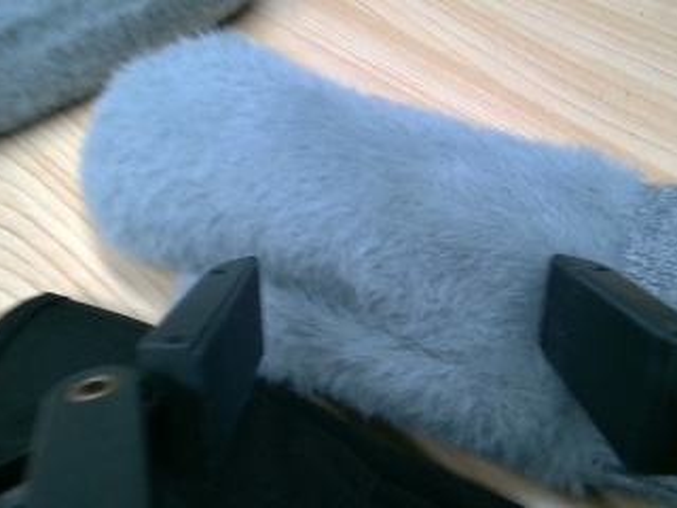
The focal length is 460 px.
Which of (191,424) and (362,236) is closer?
(191,424)

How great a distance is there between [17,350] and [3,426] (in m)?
0.018

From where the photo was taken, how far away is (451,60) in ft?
0.627

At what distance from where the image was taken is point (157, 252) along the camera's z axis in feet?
0.421

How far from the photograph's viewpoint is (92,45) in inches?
7.23

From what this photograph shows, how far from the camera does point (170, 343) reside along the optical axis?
63 millimetres

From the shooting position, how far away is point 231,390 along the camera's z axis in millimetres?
75

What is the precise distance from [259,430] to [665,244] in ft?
0.367

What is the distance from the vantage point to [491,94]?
179 mm

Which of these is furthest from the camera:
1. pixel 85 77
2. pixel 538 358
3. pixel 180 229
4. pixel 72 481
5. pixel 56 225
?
pixel 85 77

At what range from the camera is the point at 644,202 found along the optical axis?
12.8 centimetres

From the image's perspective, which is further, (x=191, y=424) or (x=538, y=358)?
(x=538, y=358)

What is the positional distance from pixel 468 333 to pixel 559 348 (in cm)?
1.8

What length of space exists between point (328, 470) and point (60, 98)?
0.577 ft

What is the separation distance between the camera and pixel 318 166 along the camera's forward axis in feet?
0.381

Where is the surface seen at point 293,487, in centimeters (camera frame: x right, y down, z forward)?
(-1.0, 5.2, 10.2)

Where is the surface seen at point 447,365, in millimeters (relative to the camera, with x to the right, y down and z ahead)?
(23, 23, 95)
